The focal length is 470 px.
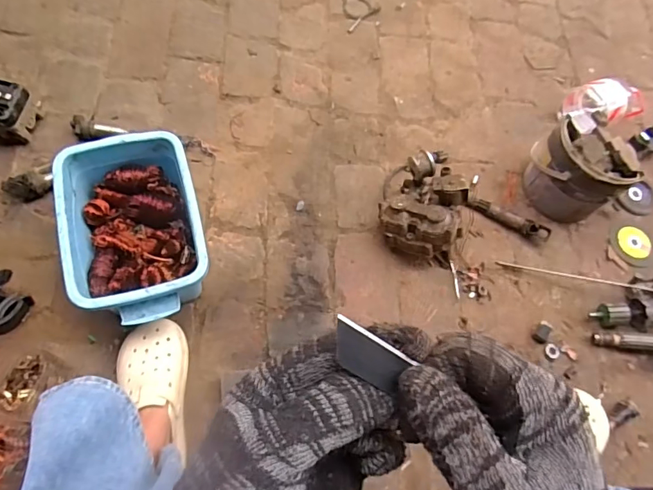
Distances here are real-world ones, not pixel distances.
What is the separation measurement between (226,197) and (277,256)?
153mm

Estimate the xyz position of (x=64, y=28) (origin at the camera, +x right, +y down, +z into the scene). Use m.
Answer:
(-0.556, -0.458, 0.980)

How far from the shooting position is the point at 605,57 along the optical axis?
1.12 metres

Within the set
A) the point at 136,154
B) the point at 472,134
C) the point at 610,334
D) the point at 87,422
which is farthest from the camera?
the point at 472,134

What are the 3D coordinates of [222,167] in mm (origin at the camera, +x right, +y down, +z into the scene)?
(-203, -151, 913)

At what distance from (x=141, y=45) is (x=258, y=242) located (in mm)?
508

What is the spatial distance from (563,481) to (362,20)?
108.2 cm

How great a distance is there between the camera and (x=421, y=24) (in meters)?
1.10

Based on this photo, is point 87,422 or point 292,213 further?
point 292,213

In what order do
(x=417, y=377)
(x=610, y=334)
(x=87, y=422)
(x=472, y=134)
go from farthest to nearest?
(x=472, y=134) → (x=610, y=334) → (x=87, y=422) → (x=417, y=377)

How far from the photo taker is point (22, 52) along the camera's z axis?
0.95 meters

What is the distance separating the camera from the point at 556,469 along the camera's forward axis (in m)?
0.18

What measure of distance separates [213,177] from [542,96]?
0.73m

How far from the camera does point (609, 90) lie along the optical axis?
0.97 m

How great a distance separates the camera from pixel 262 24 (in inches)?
41.33

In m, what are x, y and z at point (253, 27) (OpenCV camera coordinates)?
(-0.163, -0.482, 1.043)

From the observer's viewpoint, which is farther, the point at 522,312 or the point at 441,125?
the point at 441,125

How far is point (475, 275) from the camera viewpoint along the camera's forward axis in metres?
0.89

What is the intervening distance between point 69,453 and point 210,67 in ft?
2.70

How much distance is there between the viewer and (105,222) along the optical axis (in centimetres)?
75.6

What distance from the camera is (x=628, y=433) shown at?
809 millimetres

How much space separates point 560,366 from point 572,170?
339 millimetres

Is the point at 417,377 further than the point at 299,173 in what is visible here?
No
